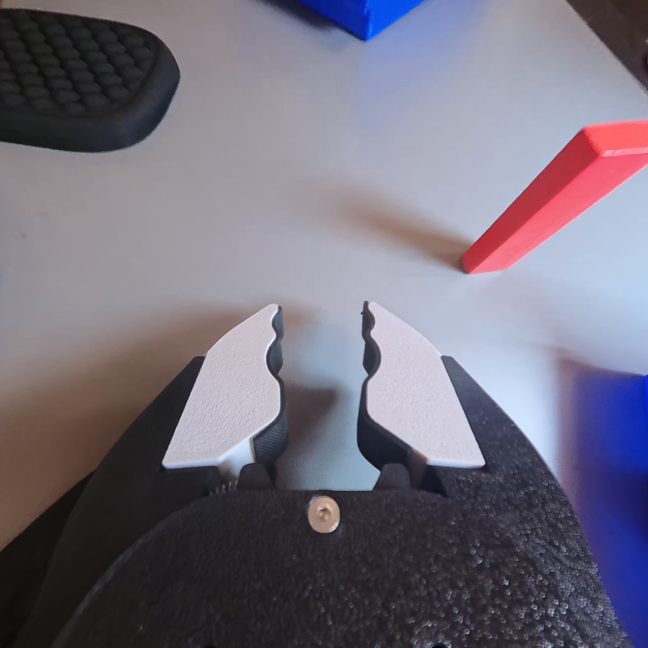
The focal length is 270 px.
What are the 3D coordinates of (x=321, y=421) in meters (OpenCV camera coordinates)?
(-0.001, 0.055, 0.153)

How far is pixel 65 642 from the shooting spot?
3.7 centimetres

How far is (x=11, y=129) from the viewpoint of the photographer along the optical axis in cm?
19.7

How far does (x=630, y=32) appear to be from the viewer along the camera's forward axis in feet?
0.91

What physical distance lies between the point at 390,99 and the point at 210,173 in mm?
167

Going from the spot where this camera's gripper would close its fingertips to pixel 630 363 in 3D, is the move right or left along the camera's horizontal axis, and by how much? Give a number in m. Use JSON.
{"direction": "right", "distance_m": 0.191}

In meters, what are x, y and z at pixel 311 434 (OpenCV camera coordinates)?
(-0.007, 0.061, 0.150)

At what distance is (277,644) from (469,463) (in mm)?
48

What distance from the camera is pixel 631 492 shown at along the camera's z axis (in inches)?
5.77

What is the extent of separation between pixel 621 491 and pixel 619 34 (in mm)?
427

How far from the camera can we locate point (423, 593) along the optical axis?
0.134ft

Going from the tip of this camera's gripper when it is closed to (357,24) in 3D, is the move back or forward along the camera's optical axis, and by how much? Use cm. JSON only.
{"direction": "forward", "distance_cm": 10.5}

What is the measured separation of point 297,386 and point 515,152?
0.830 feet

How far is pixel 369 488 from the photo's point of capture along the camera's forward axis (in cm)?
14.3

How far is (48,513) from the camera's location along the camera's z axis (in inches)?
4.80

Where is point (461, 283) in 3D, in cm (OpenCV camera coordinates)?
(9.3, -2.7, 18.3)

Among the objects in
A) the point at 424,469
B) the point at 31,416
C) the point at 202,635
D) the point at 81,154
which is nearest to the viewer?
the point at 202,635

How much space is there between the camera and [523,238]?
149mm

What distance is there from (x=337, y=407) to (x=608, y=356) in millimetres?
172

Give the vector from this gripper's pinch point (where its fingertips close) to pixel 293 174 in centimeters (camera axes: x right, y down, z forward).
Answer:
(-2.3, -10.5, 6.2)

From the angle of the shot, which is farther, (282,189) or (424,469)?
(282,189)

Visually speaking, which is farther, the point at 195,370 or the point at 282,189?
the point at 282,189

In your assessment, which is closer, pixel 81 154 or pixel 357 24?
pixel 81 154

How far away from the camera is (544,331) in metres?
0.17

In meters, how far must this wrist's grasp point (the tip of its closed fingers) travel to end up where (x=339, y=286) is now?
0.04

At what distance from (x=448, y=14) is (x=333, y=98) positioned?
0.17 m

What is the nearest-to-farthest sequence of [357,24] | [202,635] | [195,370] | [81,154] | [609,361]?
[202,635] < [195,370] < [609,361] < [81,154] < [357,24]
